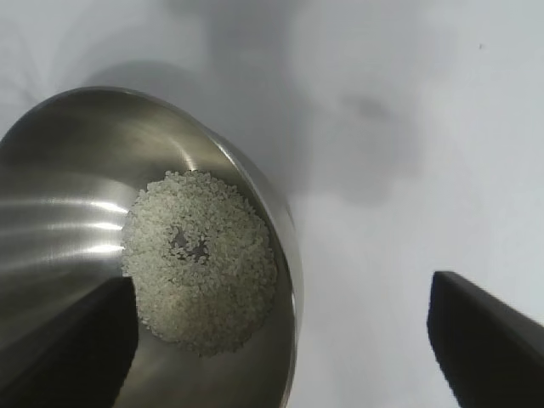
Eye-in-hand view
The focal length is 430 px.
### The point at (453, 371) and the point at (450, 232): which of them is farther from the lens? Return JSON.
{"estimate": "point at (450, 232)"}

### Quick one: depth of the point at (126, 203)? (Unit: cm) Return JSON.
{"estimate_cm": 27.5}

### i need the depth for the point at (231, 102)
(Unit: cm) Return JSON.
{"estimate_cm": 27.3}

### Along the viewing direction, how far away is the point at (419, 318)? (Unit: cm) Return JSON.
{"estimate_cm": 24.1}

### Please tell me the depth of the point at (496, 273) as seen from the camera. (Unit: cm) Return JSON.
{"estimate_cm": 22.8}

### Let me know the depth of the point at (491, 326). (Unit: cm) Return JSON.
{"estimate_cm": 9.1}

